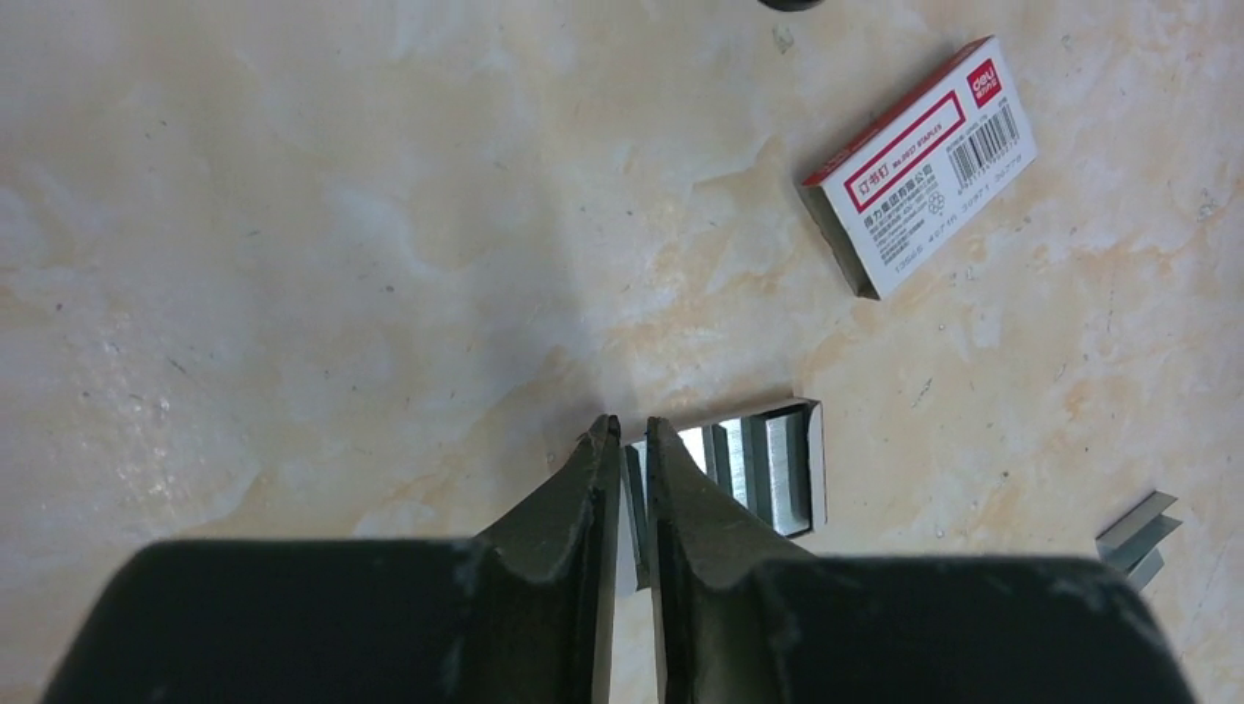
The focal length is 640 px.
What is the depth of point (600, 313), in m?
0.160
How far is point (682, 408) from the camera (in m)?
0.173
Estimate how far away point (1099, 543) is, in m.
0.245
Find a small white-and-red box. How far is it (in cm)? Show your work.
Pixel: (944, 150)
Edges: (833, 248), (1015, 93)
Size in the image = sqrt((1015 - 833)**2 + (248 - 93)**2) = 239 px
Physical size ~ 6.9 cm
Depth = focal length * physical size / size in the image = 640 * 6.9 / 239 = 18.5 cm
